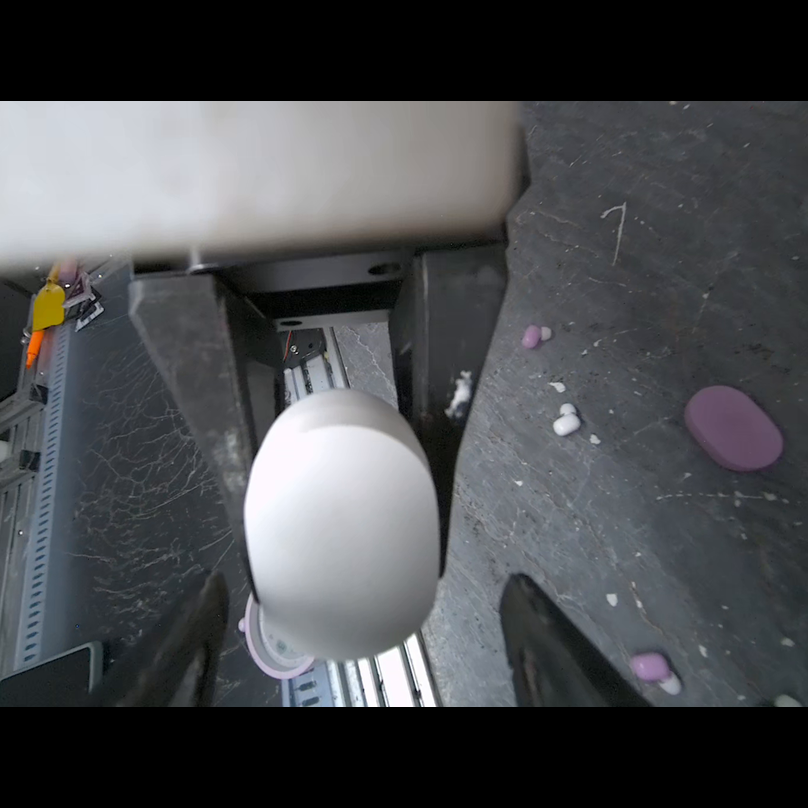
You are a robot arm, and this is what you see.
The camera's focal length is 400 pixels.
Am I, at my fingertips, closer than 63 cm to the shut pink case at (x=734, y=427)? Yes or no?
yes
